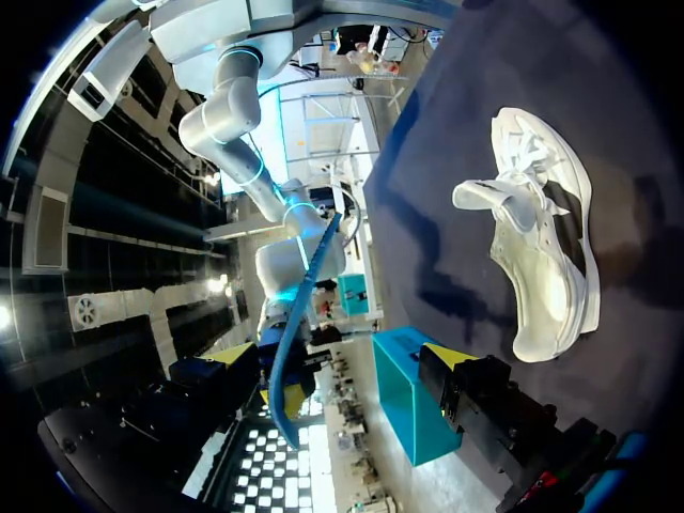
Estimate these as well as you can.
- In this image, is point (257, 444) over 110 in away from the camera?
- Yes
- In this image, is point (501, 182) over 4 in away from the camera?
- Yes
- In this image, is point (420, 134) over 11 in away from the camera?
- Yes
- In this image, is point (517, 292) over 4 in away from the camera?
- Yes
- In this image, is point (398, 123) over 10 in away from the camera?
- Yes
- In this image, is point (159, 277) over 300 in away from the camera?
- No
